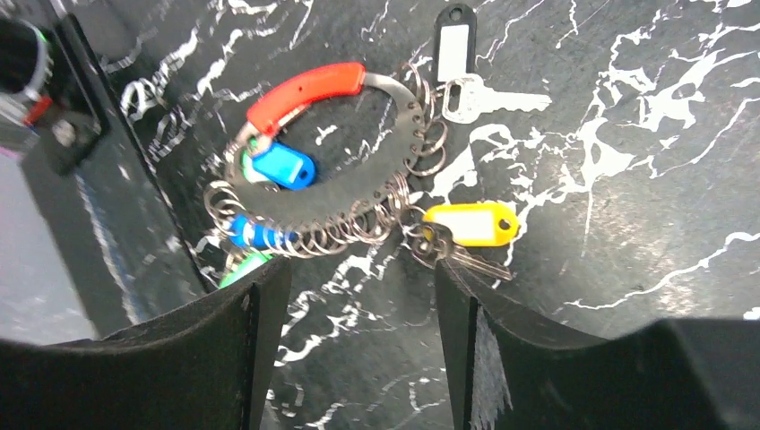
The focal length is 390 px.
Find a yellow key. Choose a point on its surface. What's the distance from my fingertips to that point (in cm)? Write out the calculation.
Where the fingertips would meet: pixel (360, 265), depth ≈ 14.9 cm
Yellow key: pixel (481, 223), depth ≈ 19.7 cm
Ahead = object depth - fingertip depth = 19.7 - 14.9 = 4.8 cm
Right of the fingertips ≈ 5.9 cm
Down from the fingertips ≈ -1.5 cm
Distance = √(ahead² + right² + down²) = √(4.8² + 5.9² + (-1.5)²) = 7.8 cm
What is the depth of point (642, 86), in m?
0.17
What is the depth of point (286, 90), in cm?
23.6
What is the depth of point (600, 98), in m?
0.18
